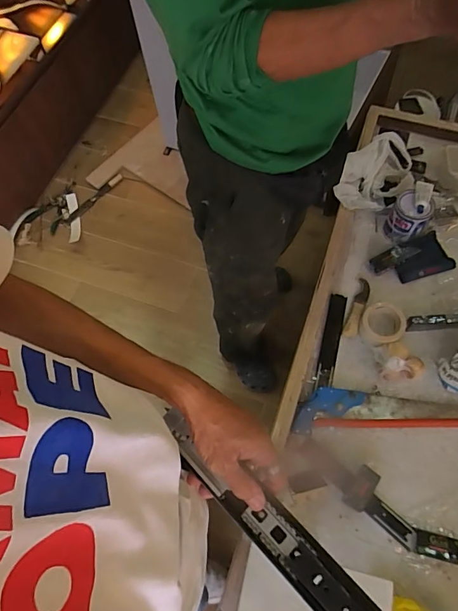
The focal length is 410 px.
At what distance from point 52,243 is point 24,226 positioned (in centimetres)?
13.1

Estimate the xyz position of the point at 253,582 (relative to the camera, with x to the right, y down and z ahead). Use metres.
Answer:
(0.034, 0.385, 0.571)

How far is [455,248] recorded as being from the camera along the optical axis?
119.8 cm

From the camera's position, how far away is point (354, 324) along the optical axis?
3.549 ft

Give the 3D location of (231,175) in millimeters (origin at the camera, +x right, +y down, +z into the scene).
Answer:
(4, -220, 697)

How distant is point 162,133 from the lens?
5.898ft

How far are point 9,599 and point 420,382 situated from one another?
1005 mm

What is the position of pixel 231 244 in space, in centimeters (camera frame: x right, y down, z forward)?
(0.4, -11.5, 77.8)

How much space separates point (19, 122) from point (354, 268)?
120.8 centimetres

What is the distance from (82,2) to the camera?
1.51 metres

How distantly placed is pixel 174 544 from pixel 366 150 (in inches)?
47.42

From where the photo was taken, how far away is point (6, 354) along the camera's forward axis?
225 millimetres

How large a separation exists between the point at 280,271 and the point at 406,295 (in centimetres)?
53.8

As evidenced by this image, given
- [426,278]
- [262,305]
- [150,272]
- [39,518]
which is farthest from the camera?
[150,272]

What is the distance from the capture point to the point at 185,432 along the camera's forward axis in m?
0.43

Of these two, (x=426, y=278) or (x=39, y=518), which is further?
(x=426, y=278)

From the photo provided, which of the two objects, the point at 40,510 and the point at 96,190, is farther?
the point at 96,190

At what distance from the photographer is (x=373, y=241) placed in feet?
4.07

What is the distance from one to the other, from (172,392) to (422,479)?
790mm

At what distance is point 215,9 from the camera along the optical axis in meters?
0.42

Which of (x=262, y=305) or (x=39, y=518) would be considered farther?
(x=262, y=305)

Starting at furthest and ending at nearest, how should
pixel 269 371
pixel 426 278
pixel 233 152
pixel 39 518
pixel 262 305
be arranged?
pixel 269 371, pixel 426 278, pixel 262 305, pixel 233 152, pixel 39 518

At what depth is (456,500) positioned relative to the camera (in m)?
0.90
